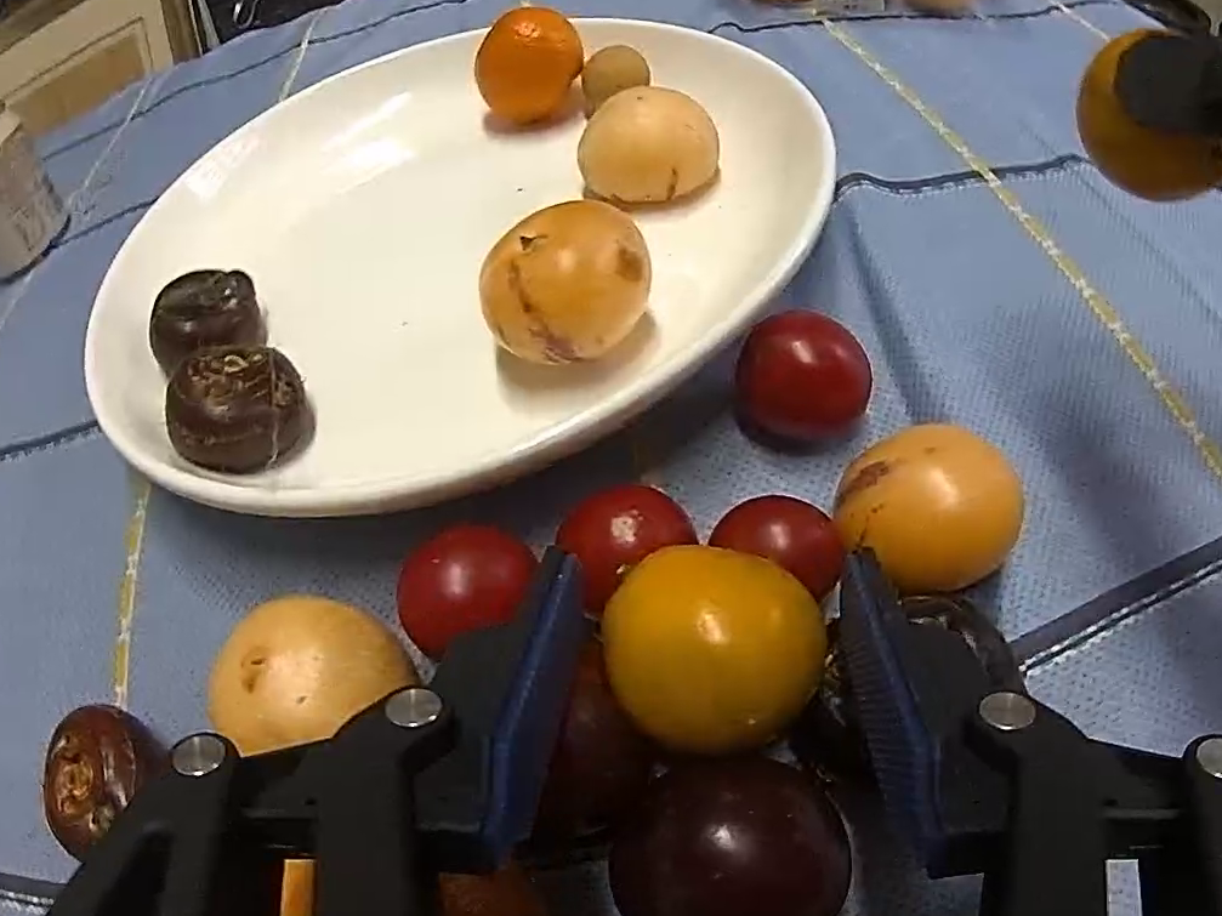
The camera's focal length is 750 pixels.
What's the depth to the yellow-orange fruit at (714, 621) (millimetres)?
107 mm.

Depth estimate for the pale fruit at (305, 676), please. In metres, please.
0.113 m.

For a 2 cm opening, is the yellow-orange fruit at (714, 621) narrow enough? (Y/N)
N.

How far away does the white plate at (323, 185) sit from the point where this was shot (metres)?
0.274 m.

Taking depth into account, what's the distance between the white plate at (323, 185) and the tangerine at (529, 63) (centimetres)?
10.0 cm.

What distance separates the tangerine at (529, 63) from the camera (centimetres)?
26.8 cm.

